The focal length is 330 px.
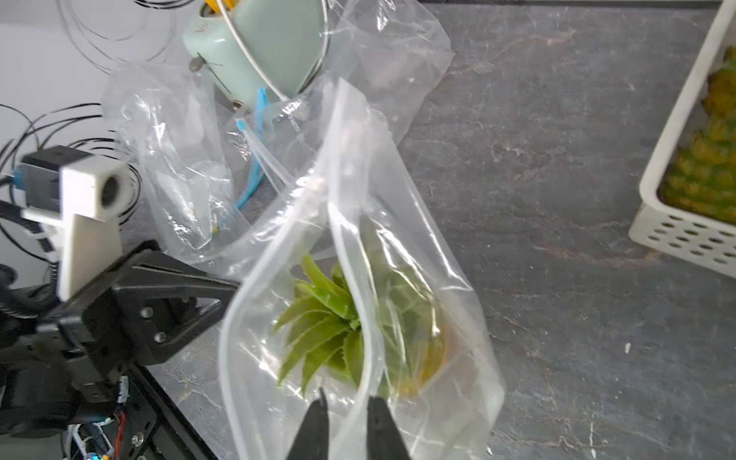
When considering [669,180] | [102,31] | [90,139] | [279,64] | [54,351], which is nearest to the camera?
[54,351]

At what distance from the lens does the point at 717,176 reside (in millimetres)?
252

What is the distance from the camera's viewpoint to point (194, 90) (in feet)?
1.576

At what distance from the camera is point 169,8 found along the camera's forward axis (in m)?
0.630

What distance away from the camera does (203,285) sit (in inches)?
8.66

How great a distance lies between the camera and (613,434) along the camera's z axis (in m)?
0.290

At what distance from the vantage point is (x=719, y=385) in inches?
11.12

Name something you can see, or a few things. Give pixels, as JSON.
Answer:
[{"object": "pineapple", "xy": [324, 320]}]

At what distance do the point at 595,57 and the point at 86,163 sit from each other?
1.757 feet

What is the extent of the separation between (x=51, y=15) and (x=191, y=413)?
0.625 metres

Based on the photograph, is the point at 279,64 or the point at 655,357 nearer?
the point at 655,357

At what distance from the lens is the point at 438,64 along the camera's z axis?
502mm

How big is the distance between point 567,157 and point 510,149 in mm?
61

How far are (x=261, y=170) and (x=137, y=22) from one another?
1.291 ft

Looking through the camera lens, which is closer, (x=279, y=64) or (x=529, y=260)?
(x=529, y=260)

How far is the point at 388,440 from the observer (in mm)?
76

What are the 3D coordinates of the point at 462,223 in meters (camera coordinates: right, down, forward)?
(0.112, -0.007, 0.401)

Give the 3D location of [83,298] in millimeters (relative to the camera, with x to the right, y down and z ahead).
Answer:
(-178, 40, 194)
